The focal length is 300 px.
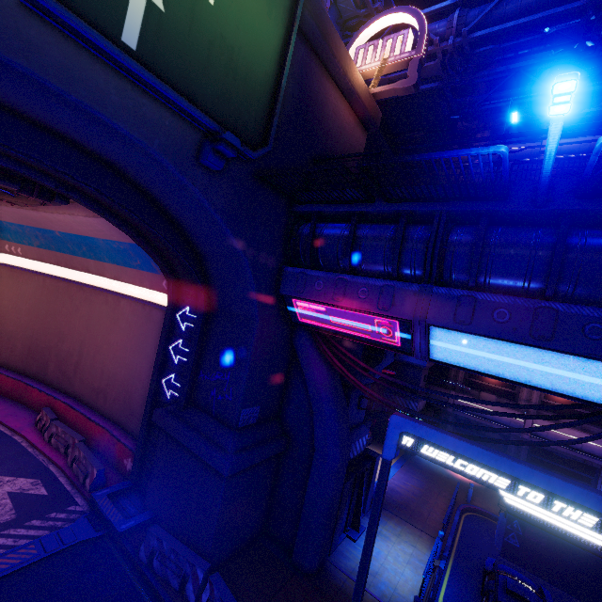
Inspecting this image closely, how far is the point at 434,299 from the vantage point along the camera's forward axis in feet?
25.4

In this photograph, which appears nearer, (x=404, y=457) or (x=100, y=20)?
(x=100, y=20)

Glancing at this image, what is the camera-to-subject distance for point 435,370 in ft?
87.4

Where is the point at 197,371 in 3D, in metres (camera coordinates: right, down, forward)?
(-4.04, 2.73, 11.71)

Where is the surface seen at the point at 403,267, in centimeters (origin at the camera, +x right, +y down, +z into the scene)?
(293, -96, 865)

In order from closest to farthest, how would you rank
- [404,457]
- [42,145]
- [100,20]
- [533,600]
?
[100,20] → [42,145] → [533,600] → [404,457]

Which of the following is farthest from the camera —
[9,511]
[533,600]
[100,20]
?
[9,511]

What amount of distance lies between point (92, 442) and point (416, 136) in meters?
28.0

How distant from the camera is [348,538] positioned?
12578 mm

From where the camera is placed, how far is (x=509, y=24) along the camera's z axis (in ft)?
38.2

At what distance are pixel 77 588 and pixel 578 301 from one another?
50.1 feet

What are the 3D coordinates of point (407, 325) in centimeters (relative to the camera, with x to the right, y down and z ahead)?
(294, 69, 830)

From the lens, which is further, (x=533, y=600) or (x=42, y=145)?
(x=533, y=600)

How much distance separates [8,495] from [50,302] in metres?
11.0

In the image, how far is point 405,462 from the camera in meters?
20.7

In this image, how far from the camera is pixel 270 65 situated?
26.2ft

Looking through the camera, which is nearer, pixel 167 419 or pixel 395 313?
pixel 395 313

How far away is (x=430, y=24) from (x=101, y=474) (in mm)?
24213

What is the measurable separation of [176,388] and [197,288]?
13.8 ft

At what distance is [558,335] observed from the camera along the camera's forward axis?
6.28 metres

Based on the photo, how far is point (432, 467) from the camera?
20.7 meters

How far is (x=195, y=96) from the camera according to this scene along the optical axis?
6488 millimetres

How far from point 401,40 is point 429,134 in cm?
1019
